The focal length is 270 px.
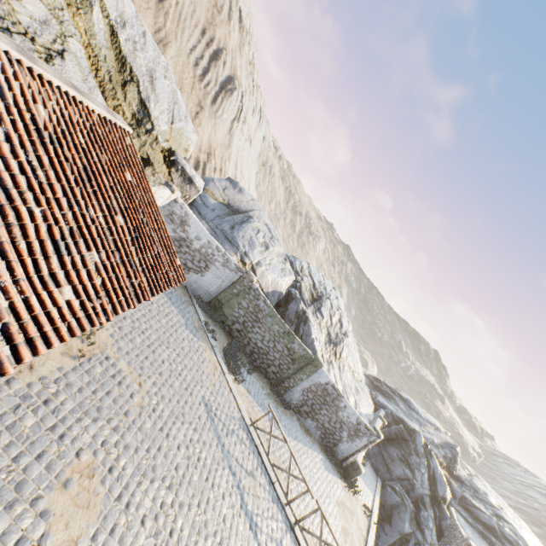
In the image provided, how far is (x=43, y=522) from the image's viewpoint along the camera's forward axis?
14.9 ft

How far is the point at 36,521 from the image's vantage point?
4.48 meters

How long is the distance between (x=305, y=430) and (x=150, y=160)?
664 inches

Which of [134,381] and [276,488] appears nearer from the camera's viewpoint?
[134,381]

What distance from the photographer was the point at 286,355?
621 inches

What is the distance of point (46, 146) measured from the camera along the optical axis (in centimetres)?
416

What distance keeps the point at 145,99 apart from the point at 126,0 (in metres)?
3.99

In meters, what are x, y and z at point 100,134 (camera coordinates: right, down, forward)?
(-3.63, -2.91, 5.73)

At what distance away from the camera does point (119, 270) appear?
16.3 ft

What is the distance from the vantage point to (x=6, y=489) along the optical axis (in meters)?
4.44

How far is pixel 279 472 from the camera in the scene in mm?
11078

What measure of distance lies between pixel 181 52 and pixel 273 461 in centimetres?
3885

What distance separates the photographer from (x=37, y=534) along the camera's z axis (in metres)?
4.41

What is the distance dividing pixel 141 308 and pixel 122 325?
1.49 meters

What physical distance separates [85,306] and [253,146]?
75.3 m

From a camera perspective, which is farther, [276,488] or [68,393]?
[276,488]

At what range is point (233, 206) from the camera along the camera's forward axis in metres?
19.3

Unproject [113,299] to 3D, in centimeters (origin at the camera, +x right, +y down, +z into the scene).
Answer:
(-262, 44, 450)

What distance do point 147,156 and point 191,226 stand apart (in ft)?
12.4

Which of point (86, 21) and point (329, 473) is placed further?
point (329, 473)

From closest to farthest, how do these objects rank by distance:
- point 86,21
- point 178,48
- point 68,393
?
1. point 68,393
2. point 86,21
3. point 178,48

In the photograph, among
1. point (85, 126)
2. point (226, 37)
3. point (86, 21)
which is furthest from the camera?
point (226, 37)

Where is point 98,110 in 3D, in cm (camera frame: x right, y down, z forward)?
(-380, -354, 594)
